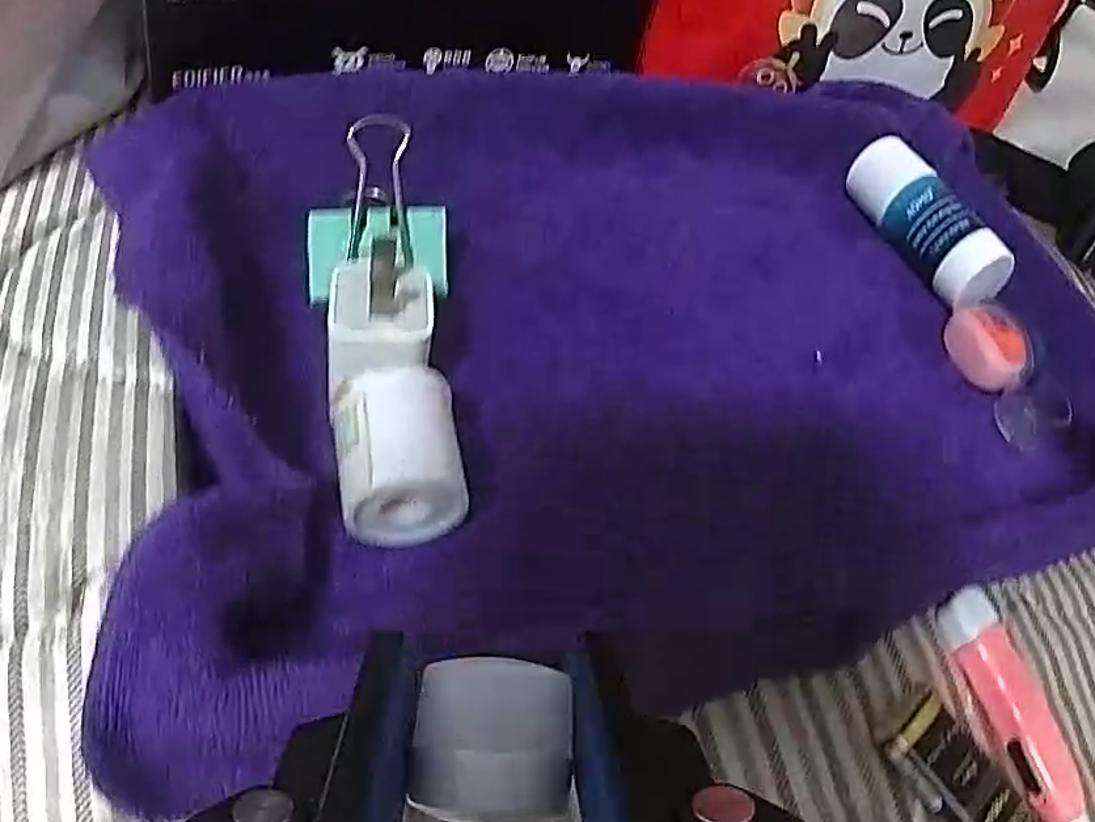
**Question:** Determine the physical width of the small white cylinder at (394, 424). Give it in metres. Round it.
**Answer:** 0.03 metres

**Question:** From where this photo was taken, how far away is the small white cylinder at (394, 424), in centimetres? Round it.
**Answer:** 18 centimetres

